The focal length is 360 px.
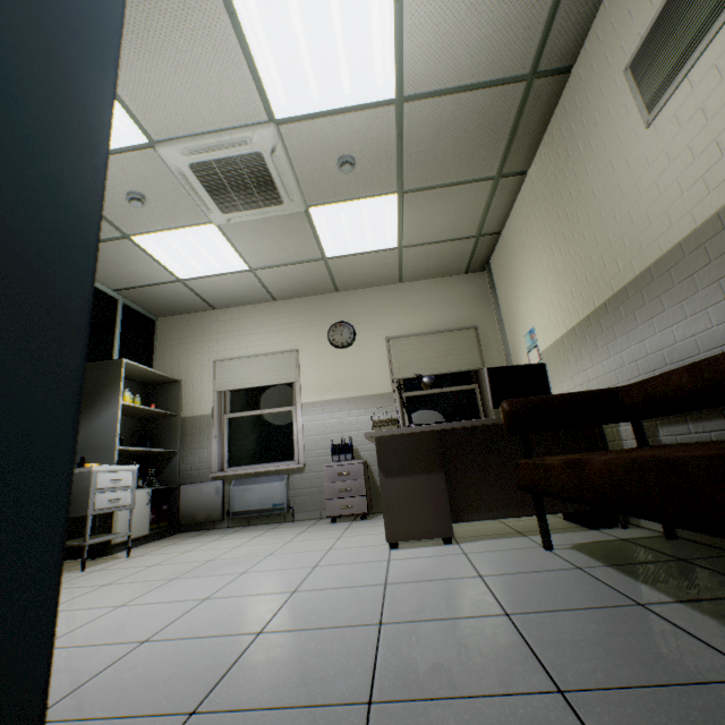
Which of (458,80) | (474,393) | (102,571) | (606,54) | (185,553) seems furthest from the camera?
(474,393)

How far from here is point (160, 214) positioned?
3713mm

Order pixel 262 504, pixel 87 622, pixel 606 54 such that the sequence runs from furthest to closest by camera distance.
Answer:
pixel 262 504 → pixel 606 54 → pixel 87 622

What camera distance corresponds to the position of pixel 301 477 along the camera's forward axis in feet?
16.6

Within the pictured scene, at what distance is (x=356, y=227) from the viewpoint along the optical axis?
13.9ft

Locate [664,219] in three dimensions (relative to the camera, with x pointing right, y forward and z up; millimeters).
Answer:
(1700, 2041, 807)

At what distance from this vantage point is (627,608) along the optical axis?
1360 mm

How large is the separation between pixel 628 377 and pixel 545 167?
2.05 m

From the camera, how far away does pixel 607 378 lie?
109 inches

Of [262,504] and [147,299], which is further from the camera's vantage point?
[147,299]

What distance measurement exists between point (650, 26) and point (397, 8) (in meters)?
1.42

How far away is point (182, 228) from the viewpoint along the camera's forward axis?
3.96 metres

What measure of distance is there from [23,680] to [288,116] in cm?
336

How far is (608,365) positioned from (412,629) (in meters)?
2.36

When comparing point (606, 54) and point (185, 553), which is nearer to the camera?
point (606, 54)

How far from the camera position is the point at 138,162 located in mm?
3098

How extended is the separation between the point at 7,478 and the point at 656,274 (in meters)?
2.82

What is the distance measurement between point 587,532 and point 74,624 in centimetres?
314

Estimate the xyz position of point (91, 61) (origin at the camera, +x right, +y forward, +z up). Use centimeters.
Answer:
(-37, 50, 41)

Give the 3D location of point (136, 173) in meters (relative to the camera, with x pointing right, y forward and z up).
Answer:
(-2.00, 3.21, 1.67)

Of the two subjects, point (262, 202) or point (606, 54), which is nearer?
point (606, 54)

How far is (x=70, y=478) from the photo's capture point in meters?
0.39

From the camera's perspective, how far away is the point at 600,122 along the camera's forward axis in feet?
8.11
